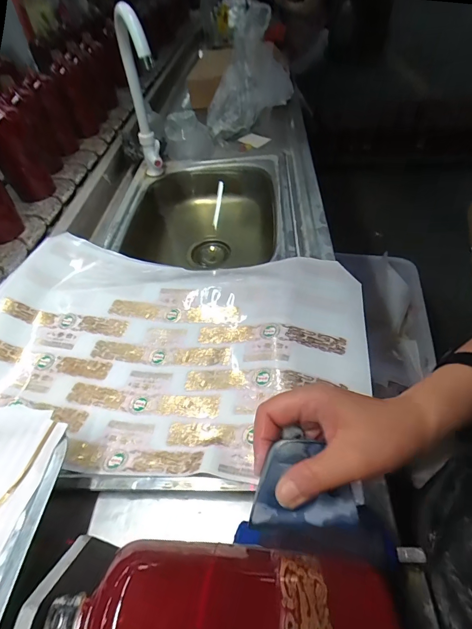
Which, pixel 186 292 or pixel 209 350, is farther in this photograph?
pixel 186 292

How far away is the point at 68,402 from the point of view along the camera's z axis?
431 millimetres

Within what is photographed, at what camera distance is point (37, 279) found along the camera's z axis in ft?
1.829

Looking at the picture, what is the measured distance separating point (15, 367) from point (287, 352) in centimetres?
35.6

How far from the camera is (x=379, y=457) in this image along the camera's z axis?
232mm

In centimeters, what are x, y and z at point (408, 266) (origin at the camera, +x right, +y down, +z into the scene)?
(56.9, -15.8, 114.0)

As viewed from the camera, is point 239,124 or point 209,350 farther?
point 239,124

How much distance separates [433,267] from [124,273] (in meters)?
1.004

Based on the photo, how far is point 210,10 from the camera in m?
1.628

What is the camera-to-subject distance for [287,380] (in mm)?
394

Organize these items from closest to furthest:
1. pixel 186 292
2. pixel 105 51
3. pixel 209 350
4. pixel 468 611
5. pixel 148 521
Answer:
pixel 468 611, pixel 148 521, pixel 209 350, pixel 186 292, pixel 105 51

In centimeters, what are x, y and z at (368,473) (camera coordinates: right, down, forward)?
(8.7, 10.4, 22.8)

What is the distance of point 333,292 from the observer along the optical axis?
50.0cm

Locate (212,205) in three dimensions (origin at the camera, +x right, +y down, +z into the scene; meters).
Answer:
(-0.055, -0.258, 0.824)

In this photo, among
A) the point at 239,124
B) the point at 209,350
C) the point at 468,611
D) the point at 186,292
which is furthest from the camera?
the point at 239,124

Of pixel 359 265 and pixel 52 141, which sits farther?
pixel 359 265

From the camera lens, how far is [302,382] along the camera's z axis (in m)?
0.393

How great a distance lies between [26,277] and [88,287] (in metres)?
0.096

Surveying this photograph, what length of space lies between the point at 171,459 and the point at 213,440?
4.6cm

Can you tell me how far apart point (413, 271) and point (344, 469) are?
1047 mm

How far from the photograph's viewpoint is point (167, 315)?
0.502 m

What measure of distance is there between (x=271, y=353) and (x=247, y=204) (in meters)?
0.496

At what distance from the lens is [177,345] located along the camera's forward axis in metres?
0.466
